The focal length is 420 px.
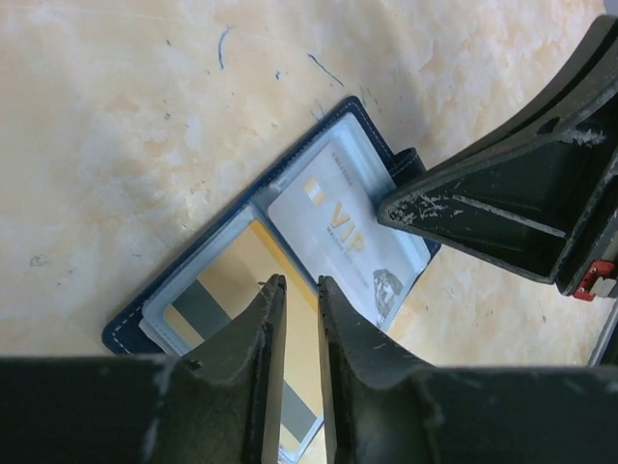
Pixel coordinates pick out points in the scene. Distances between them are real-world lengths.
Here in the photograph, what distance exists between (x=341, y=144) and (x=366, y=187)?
25mm

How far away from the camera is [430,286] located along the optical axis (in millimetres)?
248

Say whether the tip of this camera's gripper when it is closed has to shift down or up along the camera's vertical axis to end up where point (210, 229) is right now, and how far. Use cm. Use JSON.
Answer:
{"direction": "up", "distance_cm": 2.0}

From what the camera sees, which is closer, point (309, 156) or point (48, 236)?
point (48, 236)

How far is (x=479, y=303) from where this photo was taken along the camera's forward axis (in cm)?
27.8

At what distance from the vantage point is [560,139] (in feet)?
0.504

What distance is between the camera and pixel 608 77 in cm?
14.0

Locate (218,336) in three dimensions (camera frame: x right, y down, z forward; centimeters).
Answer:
(-2.0, 2.3, 9.1)

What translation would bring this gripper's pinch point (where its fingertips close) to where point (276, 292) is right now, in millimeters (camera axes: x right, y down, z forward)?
(-7, -1, -25)

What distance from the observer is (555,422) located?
0.031 m

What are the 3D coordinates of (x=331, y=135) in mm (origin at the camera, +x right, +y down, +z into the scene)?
(10, -44, 191)

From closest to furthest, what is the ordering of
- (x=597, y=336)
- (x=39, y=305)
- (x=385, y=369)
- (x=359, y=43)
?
(x=385, y=369), (x=39, y=305), (x=359, y=43), (x=597, y=336)

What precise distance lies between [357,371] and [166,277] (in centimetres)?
10.7

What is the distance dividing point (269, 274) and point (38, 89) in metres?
0.104

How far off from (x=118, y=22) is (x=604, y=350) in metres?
0.465

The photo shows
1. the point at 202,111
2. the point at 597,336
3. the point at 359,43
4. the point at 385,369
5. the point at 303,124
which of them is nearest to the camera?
the point at 385,369

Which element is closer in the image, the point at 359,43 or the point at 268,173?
the point at 268,173

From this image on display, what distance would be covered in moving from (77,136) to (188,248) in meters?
0.055

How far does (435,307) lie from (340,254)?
9.1 cm

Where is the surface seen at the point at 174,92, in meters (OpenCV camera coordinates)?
(-0.052, -0.054, 0.160)

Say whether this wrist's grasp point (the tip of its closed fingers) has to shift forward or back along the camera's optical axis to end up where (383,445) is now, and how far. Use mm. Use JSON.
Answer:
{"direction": "back", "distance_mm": 101}

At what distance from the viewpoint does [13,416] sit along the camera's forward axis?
0.030 m

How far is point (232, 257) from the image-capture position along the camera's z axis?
0.531 ft

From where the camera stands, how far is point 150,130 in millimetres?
154

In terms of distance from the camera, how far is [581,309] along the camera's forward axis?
37.0 cm

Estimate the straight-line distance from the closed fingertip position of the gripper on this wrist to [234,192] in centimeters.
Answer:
5.2
